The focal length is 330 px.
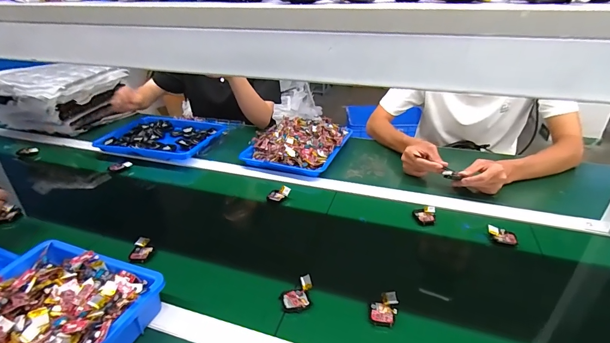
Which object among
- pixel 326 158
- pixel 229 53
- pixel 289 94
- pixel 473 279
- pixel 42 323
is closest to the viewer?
pixel 229 53

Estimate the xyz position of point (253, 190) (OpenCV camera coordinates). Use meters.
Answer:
(-0.168, 0.061, 1.073)

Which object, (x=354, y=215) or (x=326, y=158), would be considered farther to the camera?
(x=326, y=158)

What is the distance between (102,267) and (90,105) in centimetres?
78.7

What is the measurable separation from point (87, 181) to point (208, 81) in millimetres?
511

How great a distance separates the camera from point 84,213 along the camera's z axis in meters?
1.251

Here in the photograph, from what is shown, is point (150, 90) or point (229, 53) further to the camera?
point (150, 90)

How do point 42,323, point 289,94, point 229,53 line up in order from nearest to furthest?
point 229,53 < point 42,323 < point 289,94

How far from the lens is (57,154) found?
3.326 ft

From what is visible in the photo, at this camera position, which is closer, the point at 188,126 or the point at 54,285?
the point at 54,285

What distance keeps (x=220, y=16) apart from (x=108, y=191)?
1213 millimetres

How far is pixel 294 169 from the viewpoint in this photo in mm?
825

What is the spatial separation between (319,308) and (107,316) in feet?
0.947

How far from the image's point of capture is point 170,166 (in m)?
0.910

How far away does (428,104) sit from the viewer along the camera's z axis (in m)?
1.005

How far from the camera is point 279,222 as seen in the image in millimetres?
1316

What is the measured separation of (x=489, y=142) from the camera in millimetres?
984

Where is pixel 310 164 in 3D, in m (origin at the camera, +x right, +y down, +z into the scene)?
(0.014, -0.017, 0.834)

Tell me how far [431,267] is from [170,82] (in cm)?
111.5

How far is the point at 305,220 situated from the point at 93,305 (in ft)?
3.051

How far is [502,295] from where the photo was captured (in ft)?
3.568

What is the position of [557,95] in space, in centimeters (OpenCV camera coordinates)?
(17.1, -5.2, 22.2)

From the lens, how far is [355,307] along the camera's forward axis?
49.9 centimetres
